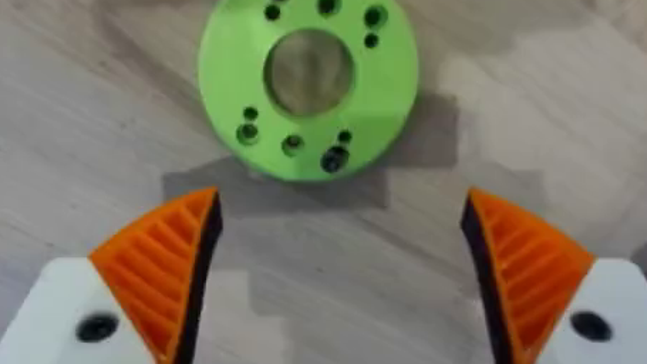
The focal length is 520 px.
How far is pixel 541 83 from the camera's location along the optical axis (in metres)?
0.240

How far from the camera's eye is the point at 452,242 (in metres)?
0.260

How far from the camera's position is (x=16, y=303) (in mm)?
255

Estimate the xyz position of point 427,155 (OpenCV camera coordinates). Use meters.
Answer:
(0.049, -0.012, 0.246)

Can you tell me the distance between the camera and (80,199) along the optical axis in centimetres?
24.1

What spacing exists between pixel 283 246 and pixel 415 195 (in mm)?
69

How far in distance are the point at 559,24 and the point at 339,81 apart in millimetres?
102

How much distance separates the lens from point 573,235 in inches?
10.43

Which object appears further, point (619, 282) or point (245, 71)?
point (245, 71)

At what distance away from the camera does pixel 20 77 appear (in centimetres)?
22.3

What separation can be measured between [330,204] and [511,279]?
0.409 ft

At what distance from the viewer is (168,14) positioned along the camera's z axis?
0.220 m

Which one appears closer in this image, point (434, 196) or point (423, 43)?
point (423, 43)

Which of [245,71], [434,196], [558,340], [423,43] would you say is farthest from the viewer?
[434,196]

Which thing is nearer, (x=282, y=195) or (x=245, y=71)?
(x=245, y=71)

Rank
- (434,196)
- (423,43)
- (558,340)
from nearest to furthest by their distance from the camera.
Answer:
1. (558,340)
2. (423,43)
3. (434,196)

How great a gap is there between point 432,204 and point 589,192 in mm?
80

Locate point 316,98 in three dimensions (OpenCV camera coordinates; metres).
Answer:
(-0.003, -0.037, 0.233)

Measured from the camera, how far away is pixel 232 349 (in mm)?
270

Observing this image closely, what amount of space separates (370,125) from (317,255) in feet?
0.245

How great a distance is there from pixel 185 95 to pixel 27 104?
0.221 ft

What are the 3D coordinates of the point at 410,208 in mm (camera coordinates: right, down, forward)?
(42, 13, 254)

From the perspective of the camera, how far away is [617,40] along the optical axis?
0.236 meters
